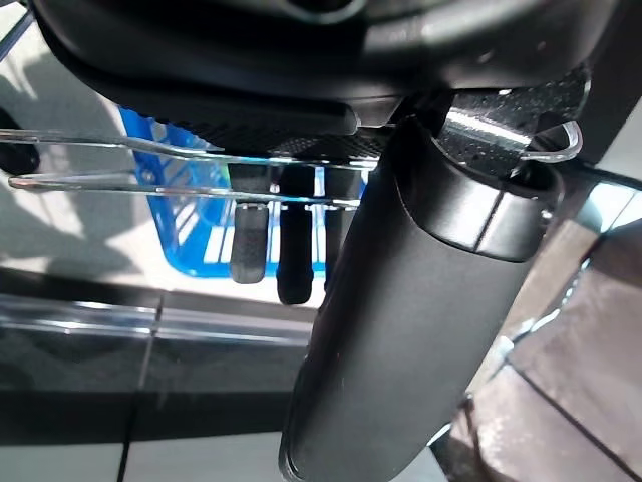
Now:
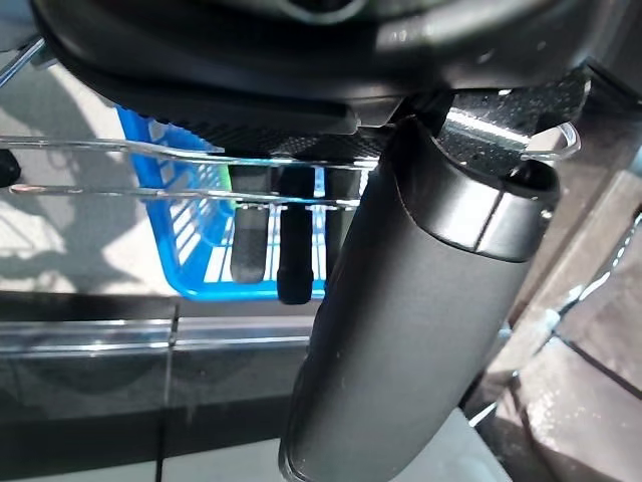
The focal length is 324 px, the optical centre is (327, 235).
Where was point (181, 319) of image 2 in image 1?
[165, 310]
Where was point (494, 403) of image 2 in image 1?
[449, 423]
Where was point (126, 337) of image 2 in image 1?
[114, 321]
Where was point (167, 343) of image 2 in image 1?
[148, 330]
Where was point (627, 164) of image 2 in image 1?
[574, 214]
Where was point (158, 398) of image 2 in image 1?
[134, 381]
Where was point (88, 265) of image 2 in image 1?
[87, 253]
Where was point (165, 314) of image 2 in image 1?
[149, 304]
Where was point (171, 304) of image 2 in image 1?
[156, 296]
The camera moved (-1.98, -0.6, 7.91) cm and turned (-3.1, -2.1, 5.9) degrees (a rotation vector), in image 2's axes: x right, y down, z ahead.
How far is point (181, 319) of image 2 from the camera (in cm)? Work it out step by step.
In image 1: (165, 310)
Lens distortion: small
Without the rotation = (165, 310) rotated by (3.1, 2.1, -5.9) degrees = (189, 306)
Disparity in y = 306 - 319 = -13 px
Pixels from centre = 306 - 235 = 71 px
Depth = (focal length * move down - pixels from centre * move ahead) / disparity = (324 * (-0.6) - 71 * 7.91) / (-13) = (-194.4 - 561.61) / (-13) = -756.01 / (-13) = 58.2 cm
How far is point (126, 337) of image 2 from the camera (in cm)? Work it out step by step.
In image 1: (114, 321)
Lens distortion: small
Without the rotation = (114, 321) rotated by (3.1, 2.1, -5.9) degrees = (142, 321)
Disparity in x = 142 - 126 = 16 px
Pixels from centre = 142 - 327 = -185 px
Depth = (focal length * move right - pixels from centre * move ahead) / disparity = (324 * (-1.98) - (-185) * 7.91) / 16 = (-641.52 - (-1463.35)) / 16 = 821.83 / 16 = 51.4 cm
